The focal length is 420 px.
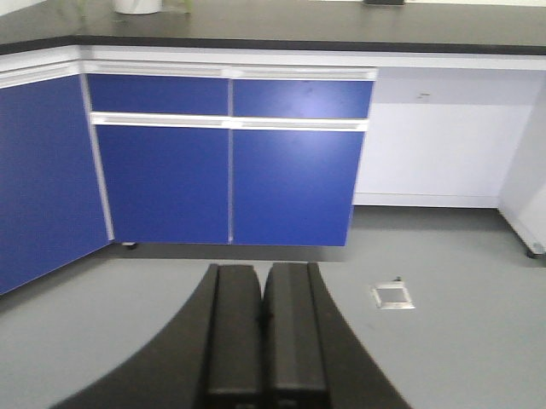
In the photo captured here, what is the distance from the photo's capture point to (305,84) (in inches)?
44.10

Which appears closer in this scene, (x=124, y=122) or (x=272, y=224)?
(x=124, y=122)

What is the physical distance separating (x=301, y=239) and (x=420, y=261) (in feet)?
1.44

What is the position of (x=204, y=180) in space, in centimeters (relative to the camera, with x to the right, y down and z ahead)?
(-17.9, -1.8, 127.6)

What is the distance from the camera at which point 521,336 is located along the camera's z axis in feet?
3.94

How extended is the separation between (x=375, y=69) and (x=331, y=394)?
112.0 cm

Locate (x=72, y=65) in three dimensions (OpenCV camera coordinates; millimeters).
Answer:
(-486, -308, 1076)

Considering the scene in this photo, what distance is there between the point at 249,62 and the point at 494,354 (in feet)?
3.35

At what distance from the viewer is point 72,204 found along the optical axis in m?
1.24

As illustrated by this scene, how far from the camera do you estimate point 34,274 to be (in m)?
1.24

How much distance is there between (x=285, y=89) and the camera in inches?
44.40

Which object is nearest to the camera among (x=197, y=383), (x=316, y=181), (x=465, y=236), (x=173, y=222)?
(x=197, y=383)

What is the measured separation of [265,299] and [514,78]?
1656mm

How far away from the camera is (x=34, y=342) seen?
112.9 cm

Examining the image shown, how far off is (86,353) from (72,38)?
0.80 m

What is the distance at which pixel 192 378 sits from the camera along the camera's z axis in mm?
72

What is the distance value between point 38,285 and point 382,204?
4.202 feet

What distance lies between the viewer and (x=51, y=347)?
1120 mm

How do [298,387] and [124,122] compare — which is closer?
[298,387]

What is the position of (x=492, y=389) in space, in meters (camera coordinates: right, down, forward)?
(0.571, 0.508, 1.050)

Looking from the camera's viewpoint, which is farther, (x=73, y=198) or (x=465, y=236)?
(x=465, y=236)

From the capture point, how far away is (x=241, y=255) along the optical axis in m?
1.48

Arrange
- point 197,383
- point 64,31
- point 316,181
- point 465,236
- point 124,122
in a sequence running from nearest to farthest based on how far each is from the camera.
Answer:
point 197,383, point 64,31, point 124,122, point 316,181, point 465,236
